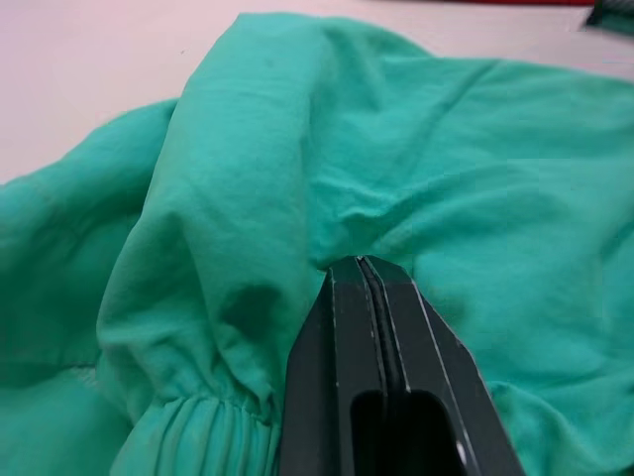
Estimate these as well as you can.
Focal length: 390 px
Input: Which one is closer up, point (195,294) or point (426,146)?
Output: point (195,294)
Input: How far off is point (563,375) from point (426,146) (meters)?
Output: around 0.077 m
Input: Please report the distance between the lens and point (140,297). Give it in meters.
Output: around 0.079 m
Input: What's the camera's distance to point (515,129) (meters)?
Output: around 0.137 m
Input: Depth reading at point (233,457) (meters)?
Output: around 0.066 m
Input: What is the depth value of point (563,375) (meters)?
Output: around 0.084 m
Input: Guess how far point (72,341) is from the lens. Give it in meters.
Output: around 0.095 m
